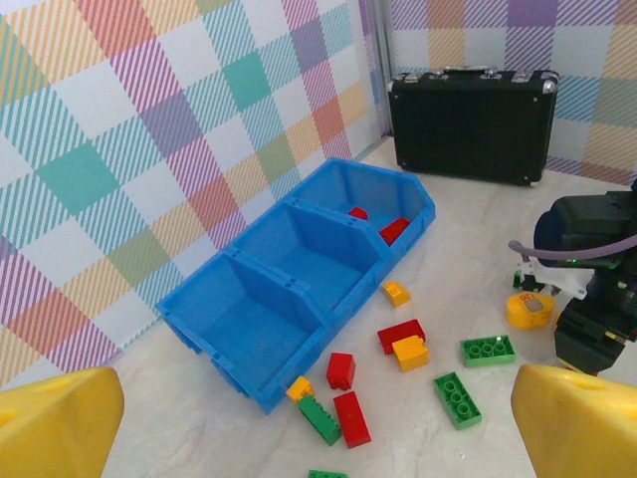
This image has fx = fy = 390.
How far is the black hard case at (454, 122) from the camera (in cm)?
72.4
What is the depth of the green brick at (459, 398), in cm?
49.5
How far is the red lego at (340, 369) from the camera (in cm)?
52.8
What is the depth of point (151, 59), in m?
0.621
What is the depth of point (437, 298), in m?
0.633
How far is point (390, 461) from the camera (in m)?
0.475
